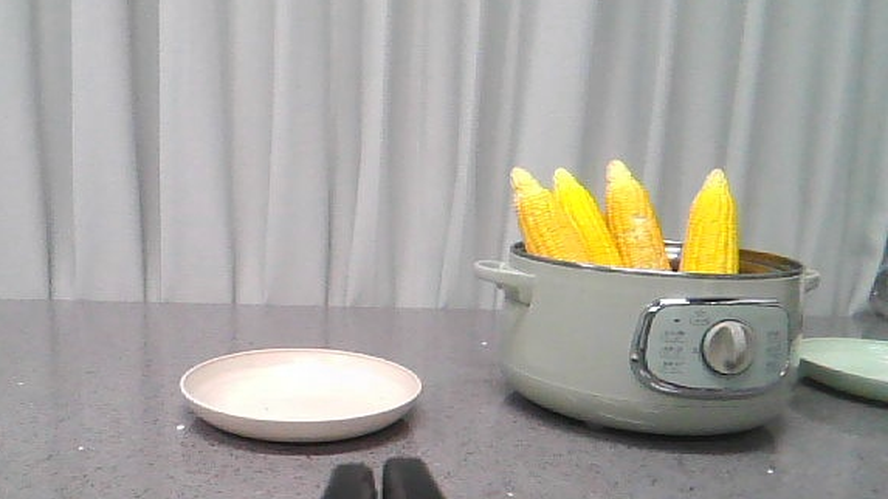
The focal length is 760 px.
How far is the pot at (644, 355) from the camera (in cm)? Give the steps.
True size ≈ 12.7 cm
Edge pixels: (642, 432), (647, 270)
Apparent size = sqrt((647 - 642)^2 + (432 - 270)^2) = 162 px
Depth = focal length * true size / apparent size = 760 * 12.7 / 162 = 59.6 cm
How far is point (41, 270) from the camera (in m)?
1.05
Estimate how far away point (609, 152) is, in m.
1.06
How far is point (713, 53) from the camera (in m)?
1.02
